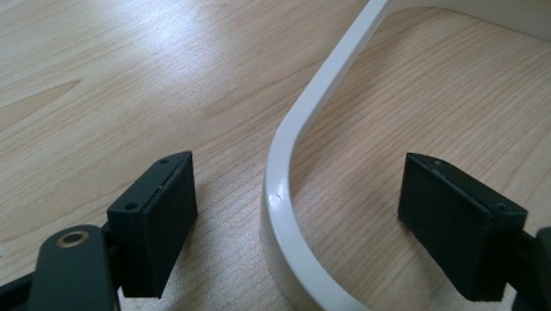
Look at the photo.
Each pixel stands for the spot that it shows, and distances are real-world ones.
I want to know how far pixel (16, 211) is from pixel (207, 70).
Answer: 9.2 cm.
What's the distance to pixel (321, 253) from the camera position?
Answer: 9.8 cm.
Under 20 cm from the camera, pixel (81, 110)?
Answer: Yes.
